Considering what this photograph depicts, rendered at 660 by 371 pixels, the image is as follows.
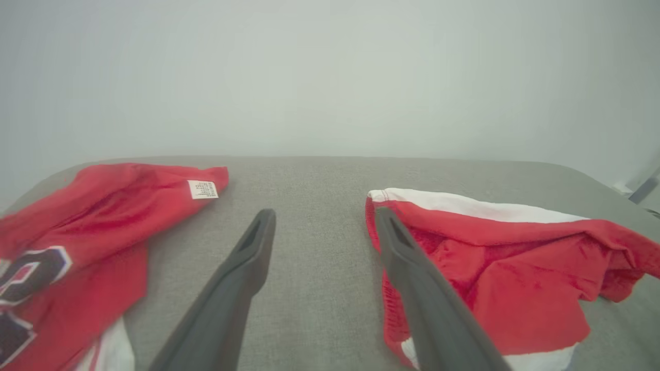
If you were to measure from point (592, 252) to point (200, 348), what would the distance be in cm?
33.6

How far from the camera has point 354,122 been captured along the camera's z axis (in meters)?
0.603

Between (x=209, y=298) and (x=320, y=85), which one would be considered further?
(x=320, y=85)

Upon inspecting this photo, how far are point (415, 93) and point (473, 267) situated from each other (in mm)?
472

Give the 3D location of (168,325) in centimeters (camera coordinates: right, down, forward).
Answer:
(-12.7, 10.0, 19.3)

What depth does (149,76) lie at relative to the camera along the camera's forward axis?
18.36 inches

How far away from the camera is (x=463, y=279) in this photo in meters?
0.227

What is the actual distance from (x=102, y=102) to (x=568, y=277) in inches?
30.47

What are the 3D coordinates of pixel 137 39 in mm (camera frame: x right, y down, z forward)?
(-343, -284, 427)

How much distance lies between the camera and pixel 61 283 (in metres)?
0.159

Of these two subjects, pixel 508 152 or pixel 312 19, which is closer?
pixel 312 19

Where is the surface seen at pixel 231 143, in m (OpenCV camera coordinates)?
(-0.228, -0.128, 0.581)

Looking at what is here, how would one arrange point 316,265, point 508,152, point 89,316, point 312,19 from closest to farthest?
point 89,316, point 316,265, point 312,19, point 508,152

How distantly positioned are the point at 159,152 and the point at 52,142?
0.721 feet

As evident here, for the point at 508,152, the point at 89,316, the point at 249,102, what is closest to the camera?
the point at 89,316

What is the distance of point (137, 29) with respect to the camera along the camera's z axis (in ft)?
1.370

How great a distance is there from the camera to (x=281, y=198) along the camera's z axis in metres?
0.328

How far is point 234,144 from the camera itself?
0.584 meters

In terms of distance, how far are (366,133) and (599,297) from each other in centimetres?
50.1

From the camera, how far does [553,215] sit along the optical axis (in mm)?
262

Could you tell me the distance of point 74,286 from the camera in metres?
0.168

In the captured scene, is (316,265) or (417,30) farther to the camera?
(417,30)

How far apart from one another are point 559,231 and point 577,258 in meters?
0.033
